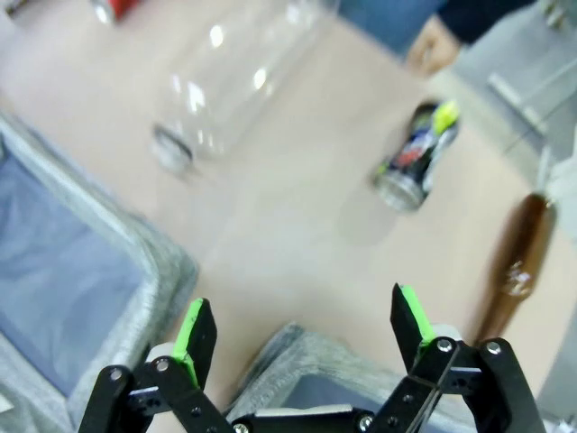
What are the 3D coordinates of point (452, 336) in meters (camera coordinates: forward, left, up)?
(0.101, -0.059, -0.038)

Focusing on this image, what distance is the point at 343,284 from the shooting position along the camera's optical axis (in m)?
0.31

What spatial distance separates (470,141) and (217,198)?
0.31m

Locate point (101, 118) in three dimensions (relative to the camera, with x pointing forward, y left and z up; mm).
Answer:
(332, 213, 126)

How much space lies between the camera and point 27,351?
262 millimetres

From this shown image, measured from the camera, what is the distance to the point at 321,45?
0.36m

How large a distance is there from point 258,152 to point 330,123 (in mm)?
85

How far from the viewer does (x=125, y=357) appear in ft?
0.68

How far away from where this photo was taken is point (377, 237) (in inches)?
12.68

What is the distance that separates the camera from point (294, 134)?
335 mm

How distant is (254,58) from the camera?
0.35 m

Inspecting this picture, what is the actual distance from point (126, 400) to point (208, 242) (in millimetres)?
235

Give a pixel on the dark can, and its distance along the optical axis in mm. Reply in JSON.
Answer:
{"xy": [416, 153], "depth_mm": 310}

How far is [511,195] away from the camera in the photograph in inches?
13.65

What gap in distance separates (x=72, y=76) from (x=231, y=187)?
27.9 cm
